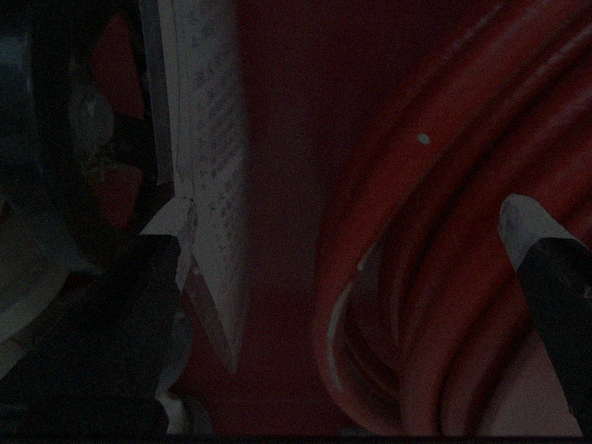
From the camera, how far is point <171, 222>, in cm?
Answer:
10.5
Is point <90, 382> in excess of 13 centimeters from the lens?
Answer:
no
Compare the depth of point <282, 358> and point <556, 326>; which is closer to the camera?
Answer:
point <556, 326>
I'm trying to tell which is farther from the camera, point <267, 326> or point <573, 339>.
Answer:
point <267, 326>
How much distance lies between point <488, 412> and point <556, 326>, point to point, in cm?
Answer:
9.3
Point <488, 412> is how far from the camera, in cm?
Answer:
15.9
